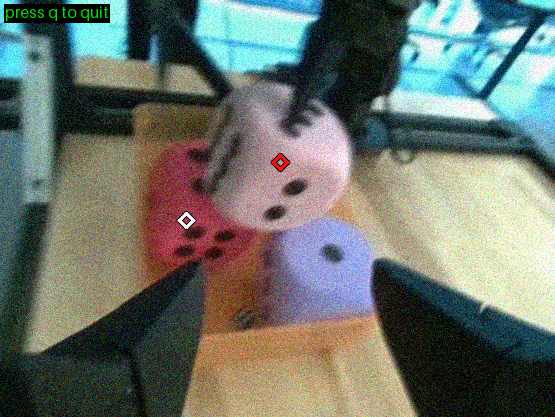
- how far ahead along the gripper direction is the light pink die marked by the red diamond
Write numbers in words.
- five inches
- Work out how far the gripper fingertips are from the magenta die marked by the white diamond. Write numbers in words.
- seven inches
